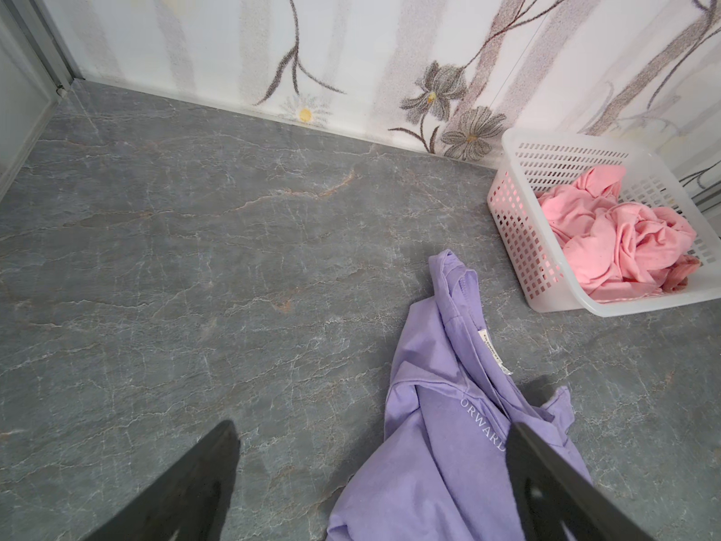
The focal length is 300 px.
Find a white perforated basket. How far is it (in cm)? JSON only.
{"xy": [518, 224], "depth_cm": 42.9}
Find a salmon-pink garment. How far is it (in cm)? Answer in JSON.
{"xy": [617, 239], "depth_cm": 42.8}
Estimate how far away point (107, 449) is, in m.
0.24
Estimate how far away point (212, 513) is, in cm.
8.3
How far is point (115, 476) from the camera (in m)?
0.24
